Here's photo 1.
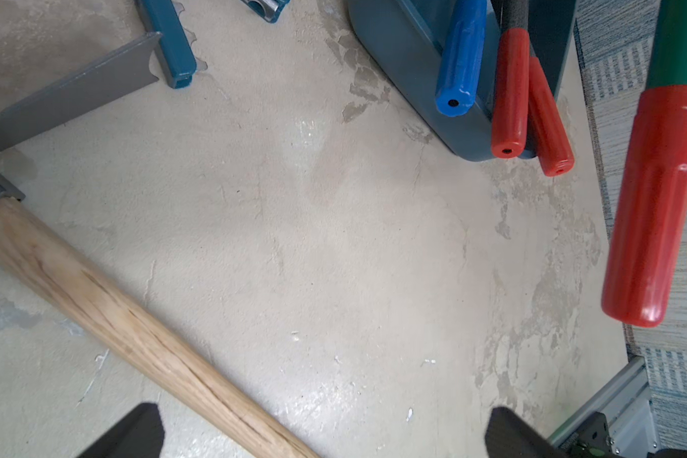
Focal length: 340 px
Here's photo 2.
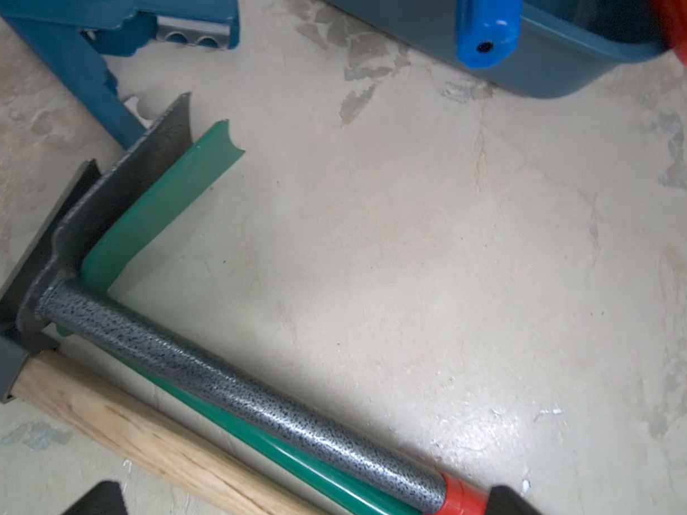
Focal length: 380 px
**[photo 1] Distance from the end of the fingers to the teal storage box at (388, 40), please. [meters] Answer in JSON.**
{"result_m": 0.285}

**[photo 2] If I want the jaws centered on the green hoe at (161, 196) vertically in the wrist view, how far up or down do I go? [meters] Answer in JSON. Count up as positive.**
{"up_m": 0.042}

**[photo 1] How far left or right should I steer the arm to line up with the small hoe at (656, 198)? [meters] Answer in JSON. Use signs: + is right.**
{"right_m": 0.168}

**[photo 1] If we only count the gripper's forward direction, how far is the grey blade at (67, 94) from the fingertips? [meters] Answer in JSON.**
{"result_m": 0.112}

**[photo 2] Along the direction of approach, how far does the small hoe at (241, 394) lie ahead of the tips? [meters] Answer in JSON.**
{"result_m": 0.085}

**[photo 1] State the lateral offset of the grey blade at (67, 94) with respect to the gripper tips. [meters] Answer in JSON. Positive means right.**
{"right_m": -0.127}

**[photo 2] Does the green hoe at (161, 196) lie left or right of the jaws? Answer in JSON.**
{"result": "left"}

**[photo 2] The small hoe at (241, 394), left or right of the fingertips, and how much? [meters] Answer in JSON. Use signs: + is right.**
{"right_m": -0.034}

